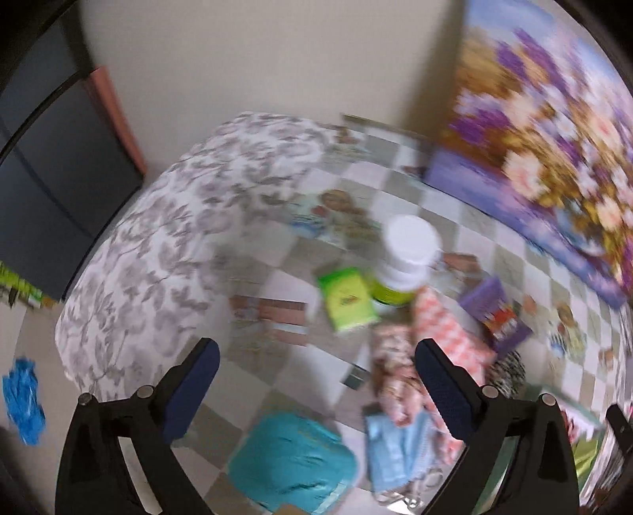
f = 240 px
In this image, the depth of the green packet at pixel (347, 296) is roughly 24.8 cm.
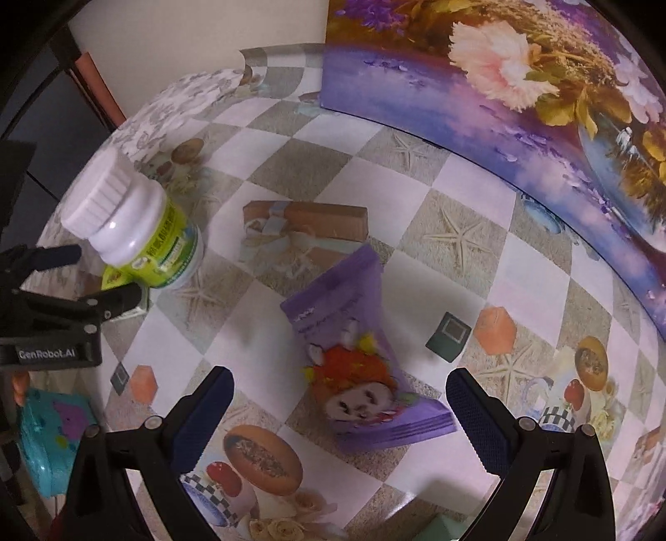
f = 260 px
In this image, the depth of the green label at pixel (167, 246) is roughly 12.4 cm.
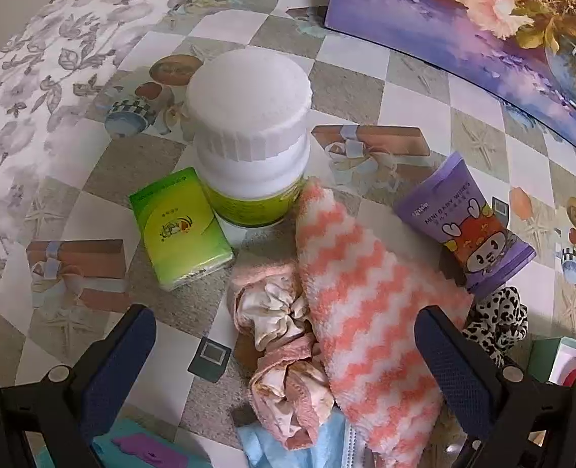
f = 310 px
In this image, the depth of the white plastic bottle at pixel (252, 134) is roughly 10.5 cm.
